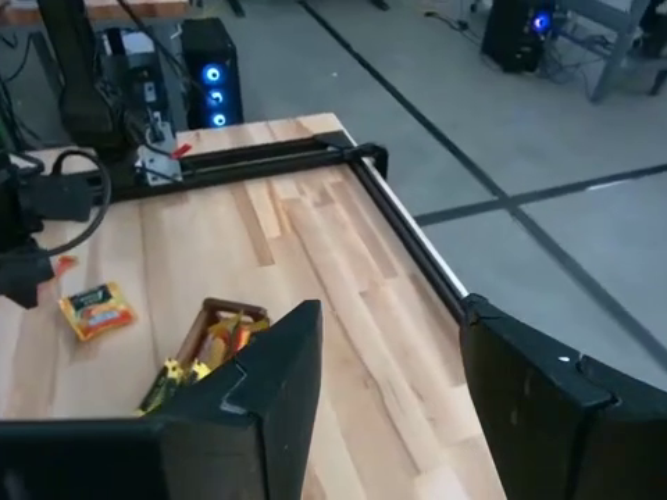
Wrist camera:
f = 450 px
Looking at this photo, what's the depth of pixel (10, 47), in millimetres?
2015
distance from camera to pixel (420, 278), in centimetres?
61.9
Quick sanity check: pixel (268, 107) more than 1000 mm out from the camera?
Yes
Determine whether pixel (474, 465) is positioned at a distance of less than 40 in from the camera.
Yes
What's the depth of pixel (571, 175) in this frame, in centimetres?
241.0
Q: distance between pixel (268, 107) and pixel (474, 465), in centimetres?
271.0
